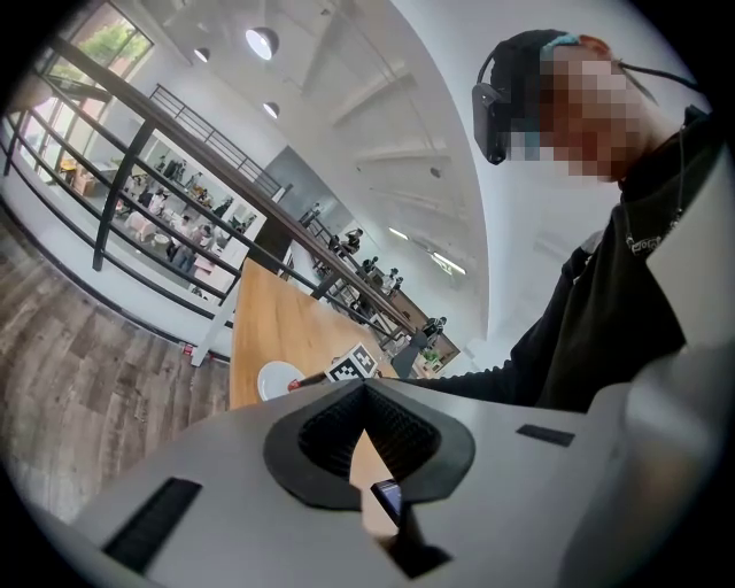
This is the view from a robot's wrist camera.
Q: Which sits closer to the camera, the spot at pixel [383, 302] or the spot at pixel [419, 301], in this frame?
A: The spot at pixel [383, 302] is closest.
Q: Is the spot at pixel [435, 213] at less than 4 m from the camera? True or false?
A: True.
Q: Please tell me the depth of the spot at pixel [476, 411] as seen from the camera. (Unit: m)
A: Maybe 0.07 m.
Q: Which is closer to the camera if you compare the spot at pixel [265, 202] and the spot at pixel [291, 177]?
A: The spot at pixel [265, 202] is nearer the lens.
Q: Depth reading at the spot at pixel [286, 176] in m?
A: Roughly 3.77 m from the viewpoint.
